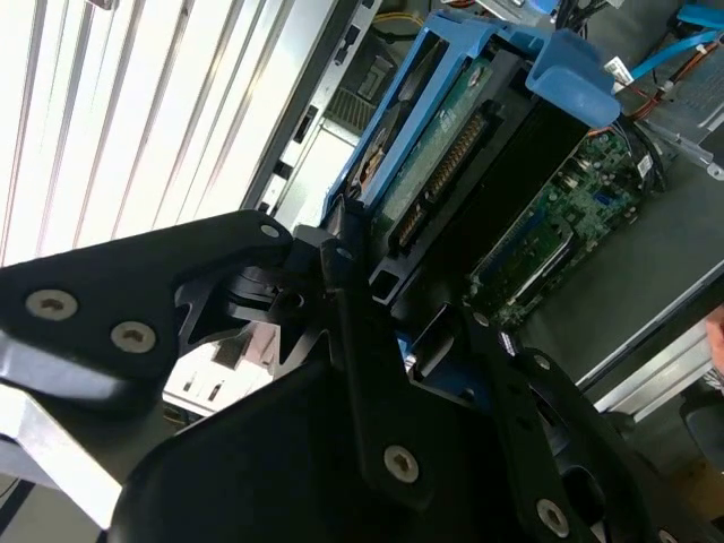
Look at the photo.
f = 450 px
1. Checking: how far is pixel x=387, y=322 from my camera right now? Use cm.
9 centimetres
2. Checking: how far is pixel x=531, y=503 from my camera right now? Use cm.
7 centimetres
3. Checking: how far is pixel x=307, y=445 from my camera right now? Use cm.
7 centimetres
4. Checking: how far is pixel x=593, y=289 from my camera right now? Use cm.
47 centimetres
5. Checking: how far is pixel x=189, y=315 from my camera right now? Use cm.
9 centimetres
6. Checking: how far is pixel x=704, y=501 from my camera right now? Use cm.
187 centimetres
